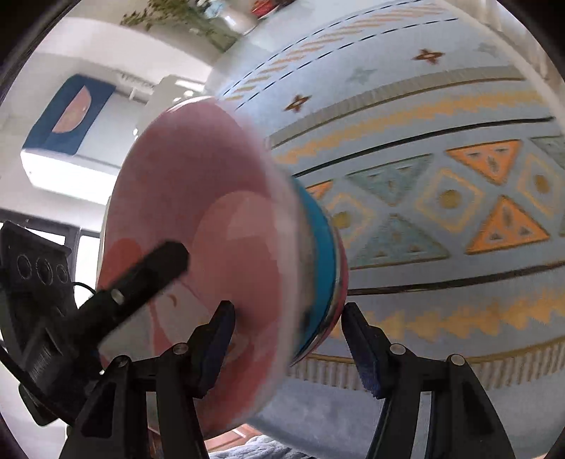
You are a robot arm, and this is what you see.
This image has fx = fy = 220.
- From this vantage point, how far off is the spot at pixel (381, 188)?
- Looks like 6.7 inches.
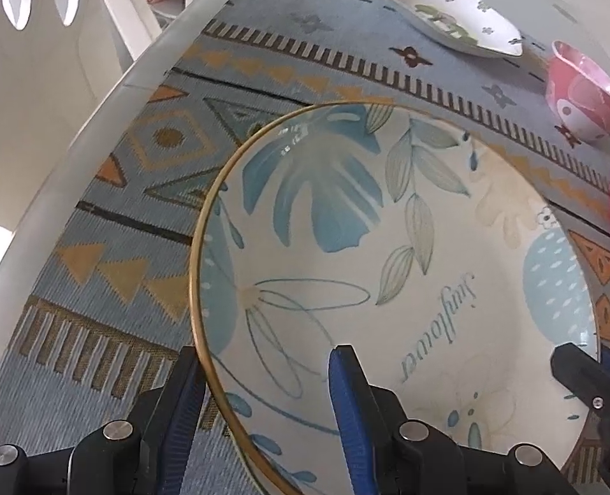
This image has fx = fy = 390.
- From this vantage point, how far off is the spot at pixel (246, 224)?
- Looks like 6.0 inches.
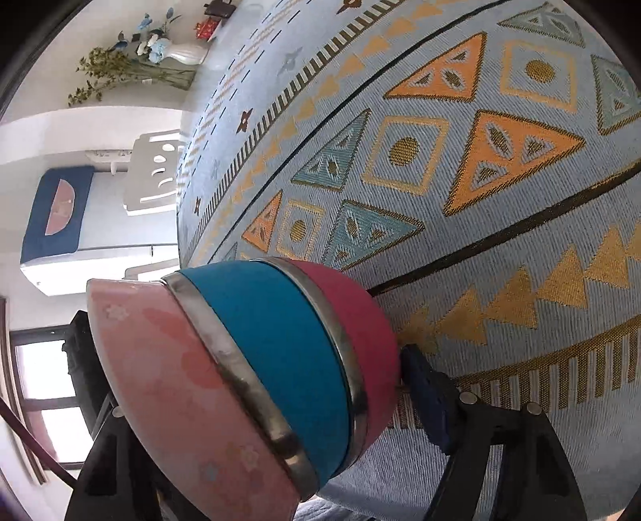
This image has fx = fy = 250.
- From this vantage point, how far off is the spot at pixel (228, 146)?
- Looks like 11.2 inches.
